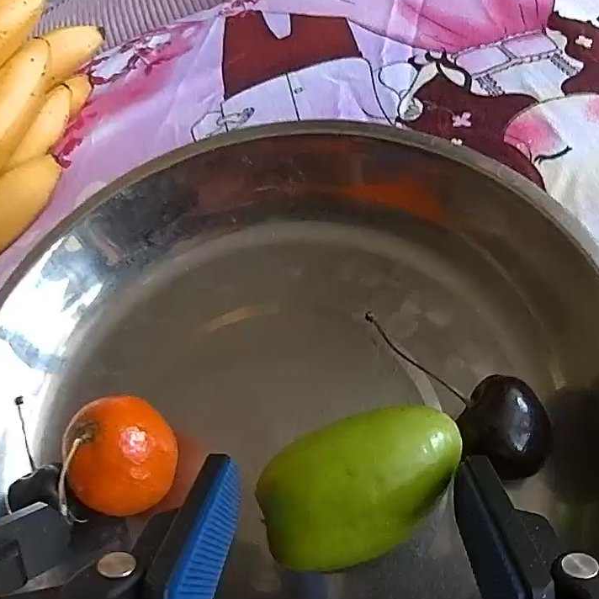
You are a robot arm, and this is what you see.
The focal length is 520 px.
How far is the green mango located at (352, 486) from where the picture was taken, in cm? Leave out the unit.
11.6
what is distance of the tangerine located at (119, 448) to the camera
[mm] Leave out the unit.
136
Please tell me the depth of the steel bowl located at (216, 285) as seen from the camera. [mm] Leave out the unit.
195
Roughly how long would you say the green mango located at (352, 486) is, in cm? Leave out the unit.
5.1
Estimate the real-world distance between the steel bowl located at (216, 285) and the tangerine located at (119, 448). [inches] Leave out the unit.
3.1
